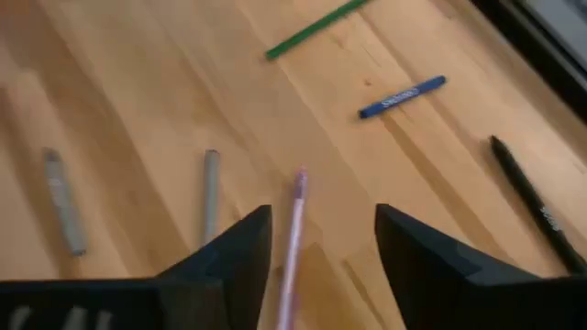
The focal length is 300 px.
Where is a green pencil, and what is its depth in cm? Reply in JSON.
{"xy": [315, 27], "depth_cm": 26.0}
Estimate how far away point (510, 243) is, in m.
0.219
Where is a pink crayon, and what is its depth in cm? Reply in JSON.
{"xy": [293, 233], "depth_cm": 21.8}
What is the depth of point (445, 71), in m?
0.252
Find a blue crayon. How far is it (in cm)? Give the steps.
Location: (402, 96)
Opposite edges: (359, 116), (445, 78)
Apparent size = sqrt((445 - 359)^2 + (116 - 78)^2) = 94 px
Physical size ≈ 8.1 cm
Distance = focal length * physical size / apparent size = 300 * 8.1 / 94 = 25.9 cm
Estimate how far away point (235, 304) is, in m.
0.064
